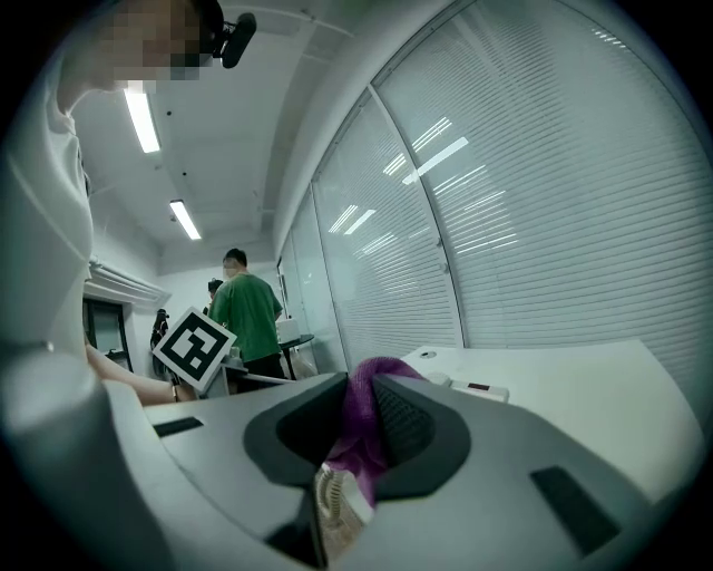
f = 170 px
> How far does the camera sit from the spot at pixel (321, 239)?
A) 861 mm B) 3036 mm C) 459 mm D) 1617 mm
D
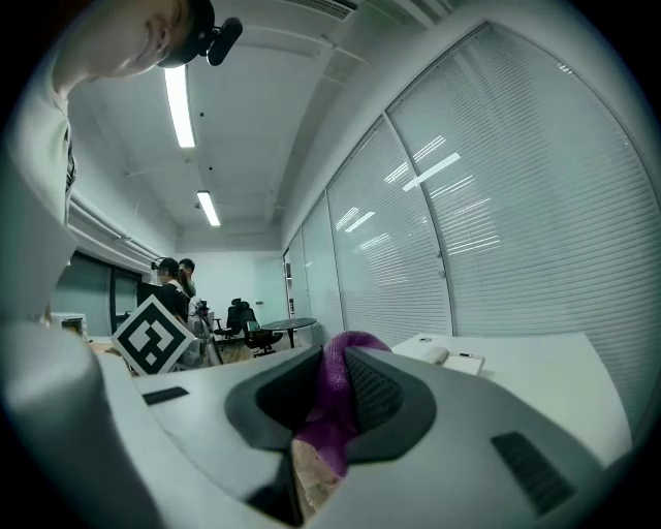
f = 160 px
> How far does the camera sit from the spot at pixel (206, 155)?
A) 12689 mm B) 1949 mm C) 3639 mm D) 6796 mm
B
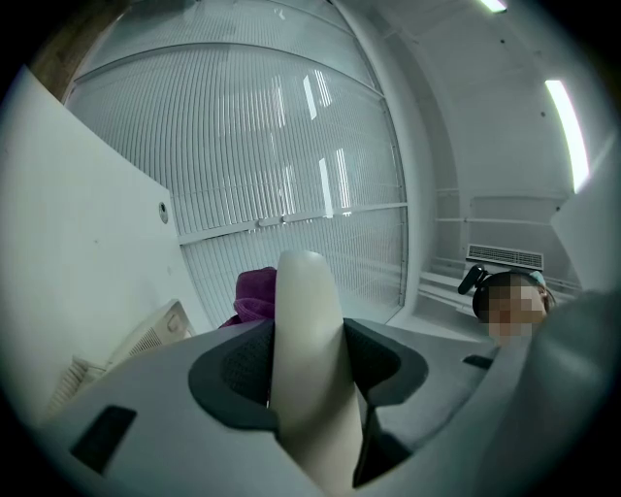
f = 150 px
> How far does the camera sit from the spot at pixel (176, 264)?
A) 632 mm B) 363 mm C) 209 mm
B
